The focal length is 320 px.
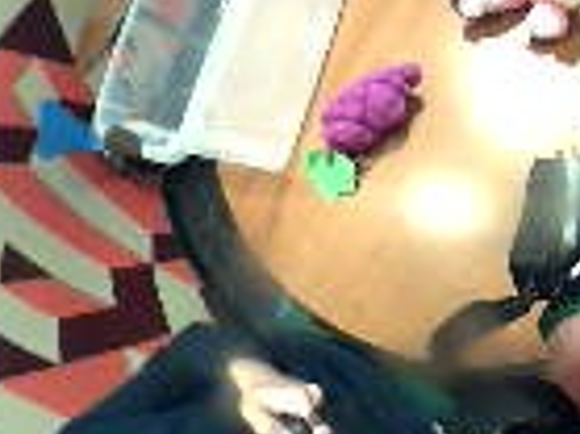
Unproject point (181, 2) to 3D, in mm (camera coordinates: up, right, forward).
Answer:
(357, -192, 466)

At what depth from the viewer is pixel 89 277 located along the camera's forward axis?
146.9cm

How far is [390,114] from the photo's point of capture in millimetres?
302

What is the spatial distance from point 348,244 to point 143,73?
414mm

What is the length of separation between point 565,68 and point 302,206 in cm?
34.8

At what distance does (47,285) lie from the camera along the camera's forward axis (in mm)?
1274

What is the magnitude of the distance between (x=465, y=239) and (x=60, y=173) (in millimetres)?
2256

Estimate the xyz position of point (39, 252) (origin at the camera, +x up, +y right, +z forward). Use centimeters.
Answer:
(-18.9, -123.3, 137.2)

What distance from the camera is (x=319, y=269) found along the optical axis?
39.9 centimetres

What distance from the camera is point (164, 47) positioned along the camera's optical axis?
1.576 feet

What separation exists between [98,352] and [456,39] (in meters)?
1.51

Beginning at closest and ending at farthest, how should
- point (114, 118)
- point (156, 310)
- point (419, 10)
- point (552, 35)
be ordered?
point (552, 35), point (419, 10), point (114, 118), point (156, 310)

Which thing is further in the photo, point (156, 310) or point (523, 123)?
point (156, 310)

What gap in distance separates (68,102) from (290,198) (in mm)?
2215

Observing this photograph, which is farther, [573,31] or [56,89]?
[56,89]

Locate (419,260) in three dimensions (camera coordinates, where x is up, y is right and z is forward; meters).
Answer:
(-0.048, 0.136, 0.324)

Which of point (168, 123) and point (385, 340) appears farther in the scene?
point (168, 123)

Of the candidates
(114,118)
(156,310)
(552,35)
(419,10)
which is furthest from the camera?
(156,310)

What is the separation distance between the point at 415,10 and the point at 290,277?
0.38 m

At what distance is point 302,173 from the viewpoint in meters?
0.42

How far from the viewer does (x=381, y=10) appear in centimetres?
36.6

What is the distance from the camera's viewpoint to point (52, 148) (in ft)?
4.81

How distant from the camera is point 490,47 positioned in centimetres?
28.2
